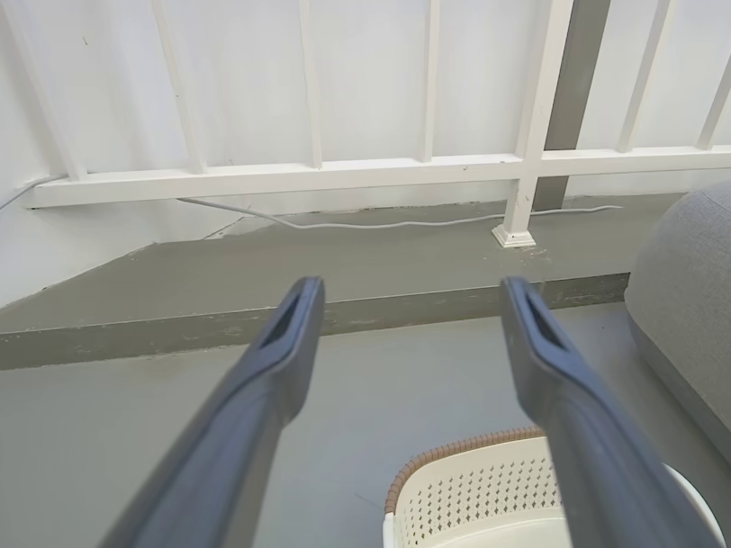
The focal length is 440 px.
The surface at (40, 81) appears at a camera distance of six hundred thirty-three millimetres.
In this image, the depth of the surface at (672, 76) is roughly nine hundred forty-eight millimetres.
From the lens, the surface at (124, 140) is about seven hundred ninety-three millimetres away.
The distance from the surface at (40, 81) to the surface at (22, 76) is twenty-five millimetres.
Between the surface at (650, 189) and the surface at (148, 150), the one that lies farther from the camera is the surface at (650, 189).
Ranking the surface at (22, 76) and the surface at (443, 260) by depth, the farther comes out as the surface at (443, 260).
